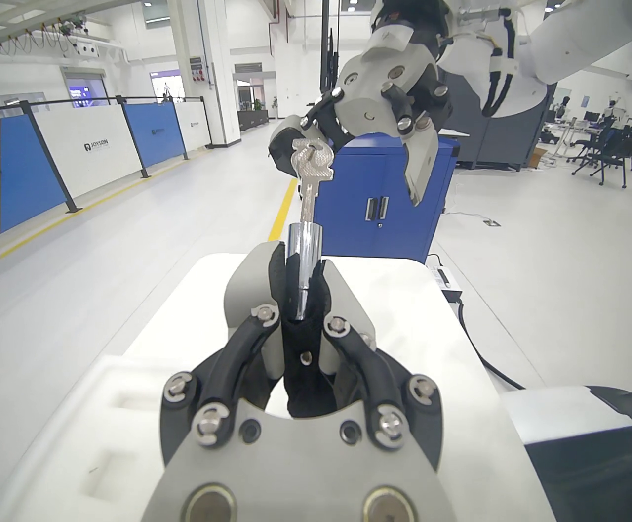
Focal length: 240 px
Along the viewing direction, how far away is the surface at (59, 100)?
(a) 1.7 meters (b) 2.4 meters (c) 3.4 meters (d) 1.2 meters

b

Work out how much farther the surface at (193, 341) lies from the camera than the key at (314, 163) does.
(a) 1.0 meters (b) 0.3 meters (c) 0.5 meters (d) 1.9 meters

b

I need to know which of the surface at (484, 128) and the lock at (304, 241) is farther from the camera.
(a) the lock at (304, 241) (b) the surface at (484, 128)

b

